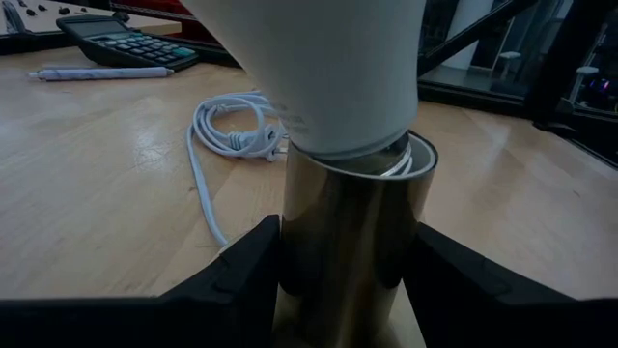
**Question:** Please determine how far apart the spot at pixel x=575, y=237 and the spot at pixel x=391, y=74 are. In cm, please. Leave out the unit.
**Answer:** 22.6

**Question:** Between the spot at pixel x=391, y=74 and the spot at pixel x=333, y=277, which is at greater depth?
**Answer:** spot at pixel x=333, y=277

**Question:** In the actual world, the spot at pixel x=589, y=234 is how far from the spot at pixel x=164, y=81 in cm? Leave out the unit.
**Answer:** 42.9

